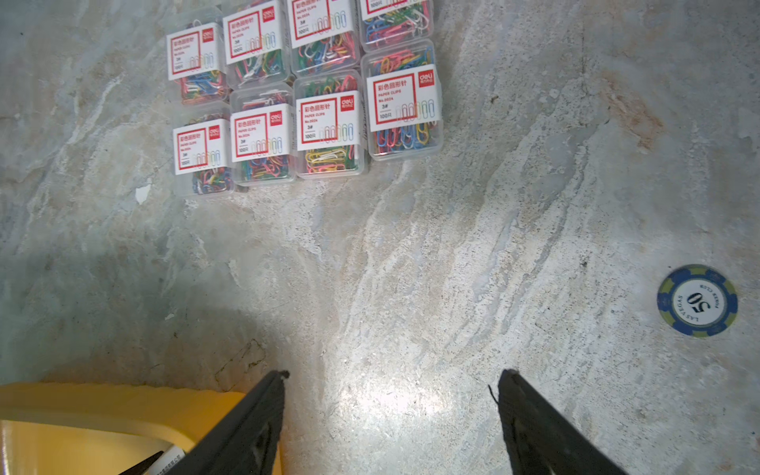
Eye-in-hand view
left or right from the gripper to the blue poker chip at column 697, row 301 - right
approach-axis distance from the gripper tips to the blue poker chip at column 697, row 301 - 2.8 in
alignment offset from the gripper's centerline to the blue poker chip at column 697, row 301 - right 7.6 in, then down 0.9 in
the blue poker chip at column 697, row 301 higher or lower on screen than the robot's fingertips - higher
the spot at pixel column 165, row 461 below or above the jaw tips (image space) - below
